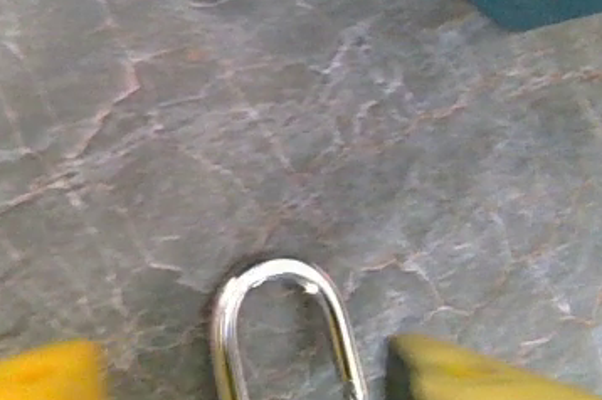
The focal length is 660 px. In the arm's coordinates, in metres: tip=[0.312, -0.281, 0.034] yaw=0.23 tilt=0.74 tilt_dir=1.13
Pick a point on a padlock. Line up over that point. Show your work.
Padlock: pixel (226, 362)
Spot straight below the gripper: (176, 344)
Gap right in the image: about 0.010 m
Gap up in the image: about -0.003 m
Image right, in the arm's axes = (cos(yaw), sin(yaw)) = (cos(0.23), sin(0.23)) = (0.974, 0.228)
Image up, in the arm's axes = (-sin(yaw), cos(yaw)) = (-0.228, 0.974)
Move = gap right * image right + gap up * image up = 0.010 * (0.974, 0.228) + (-0.003) * (-0.228, 0.974) = (0.010, -0.001) m
Target = tip + move = (0.312, -0.281) + (0.010, -0.001) = (0.322, -0.282) m
Length of the move = sqrt(0.010^2 + (-0.001)^2) = 0.010 m
Lined up before moving (within 0.02 m)? 0.010 < 0.02, so yes
